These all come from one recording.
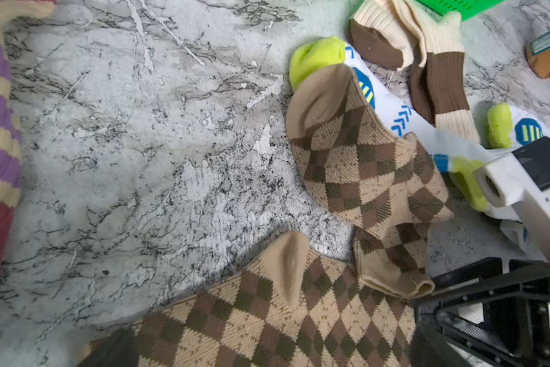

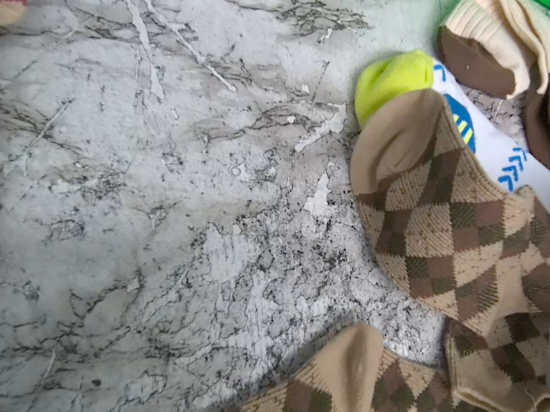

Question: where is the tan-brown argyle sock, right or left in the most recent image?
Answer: right

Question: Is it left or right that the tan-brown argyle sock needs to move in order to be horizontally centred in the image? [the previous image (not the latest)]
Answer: left

